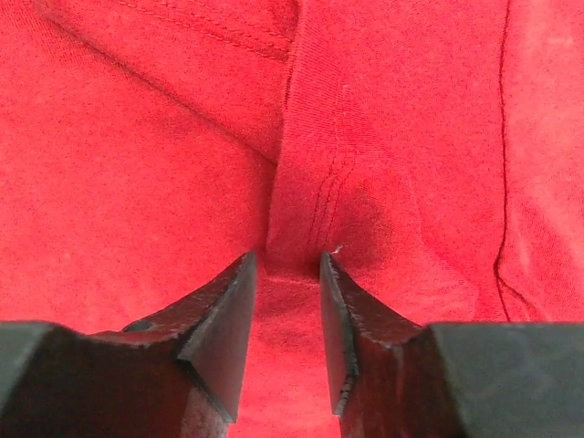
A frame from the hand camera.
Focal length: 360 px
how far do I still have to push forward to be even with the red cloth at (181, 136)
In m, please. 0.025
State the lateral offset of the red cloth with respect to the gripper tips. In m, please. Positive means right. -0.038
